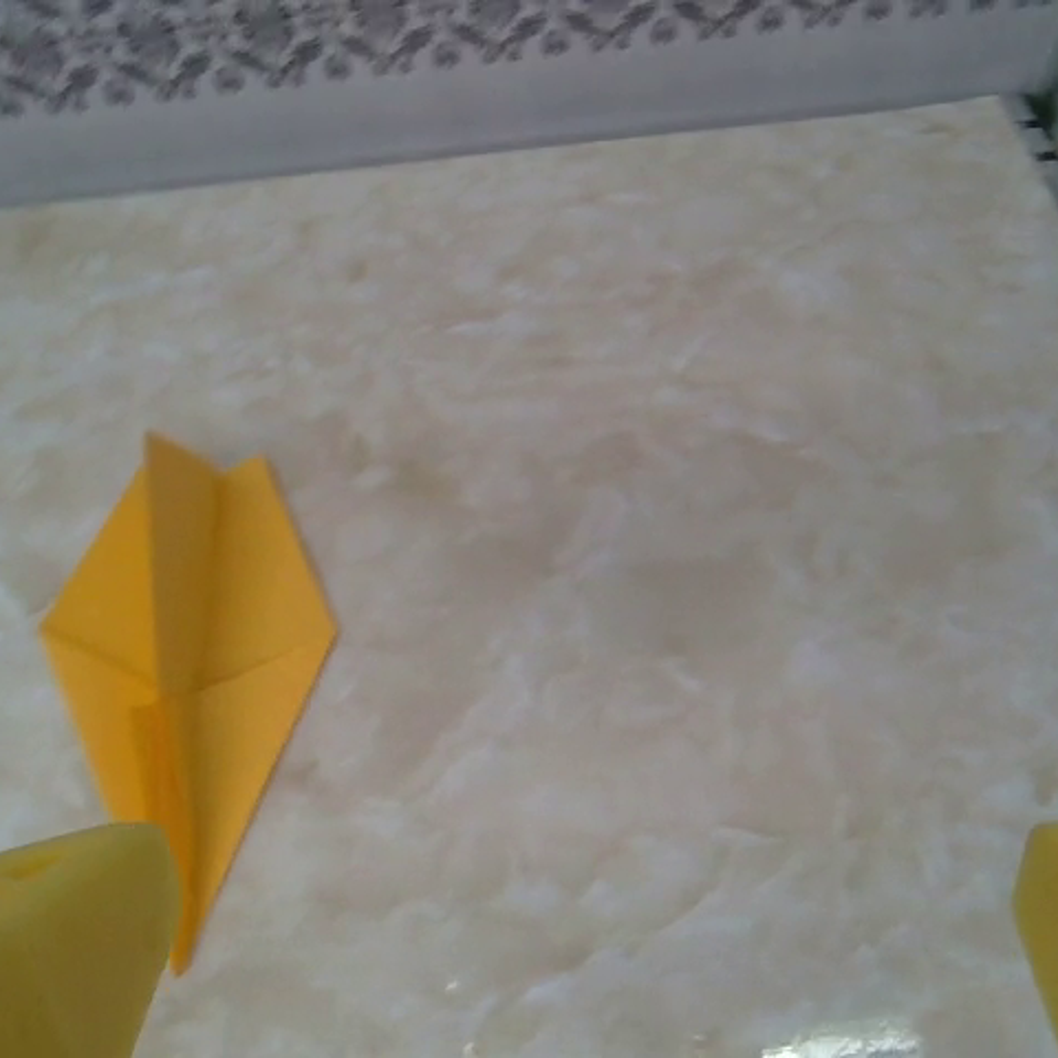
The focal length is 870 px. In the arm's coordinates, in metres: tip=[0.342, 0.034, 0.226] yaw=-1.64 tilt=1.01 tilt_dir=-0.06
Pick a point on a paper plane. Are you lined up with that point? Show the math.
Paper plane: pixel (188, 633)
Spot straight below the gripper: (605, 1003)
Offset right in the image ≈ -0.157 m
Offset up in the image ≈ 0.123 m
Image right, in the arm's axes = (cos(yaw), sin(yaw)) = (cos(-1.64), sin(-1.64)) = (-0.069, -0.998)
Image up, in the arm's axes = (-sin(yaw), cos(yaw)) = (0.998, -0.069)
Move = offset right × image right + offset up × image up = -0.157 × (-0.069, -0.998) + 0.123 × (0.998, -0.069) = (0.134, 0.148) m
Goal = tip + move = (0.342, 0.034) + (0.134, 0.148) = (0.476, 0.182) m
Distance to move = √(0.134² + 0.148²) = 0.200 m
Lined up (within 0.02 m)? 0.200 ≥ 0.02, so no
